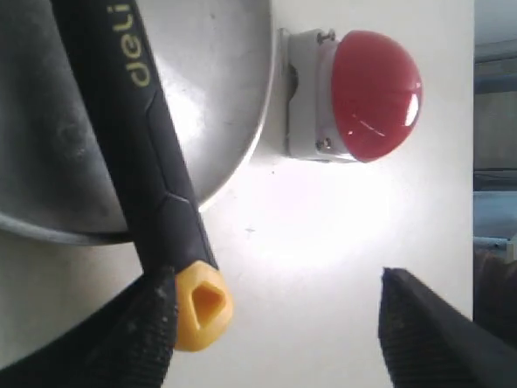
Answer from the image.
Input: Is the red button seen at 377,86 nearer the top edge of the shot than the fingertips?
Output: yes
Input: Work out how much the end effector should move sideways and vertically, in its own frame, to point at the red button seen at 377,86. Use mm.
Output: 61 mm right, then 33 mm up
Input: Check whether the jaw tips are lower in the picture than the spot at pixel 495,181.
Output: yes
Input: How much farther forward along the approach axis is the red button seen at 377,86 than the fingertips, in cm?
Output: 17.4 cm
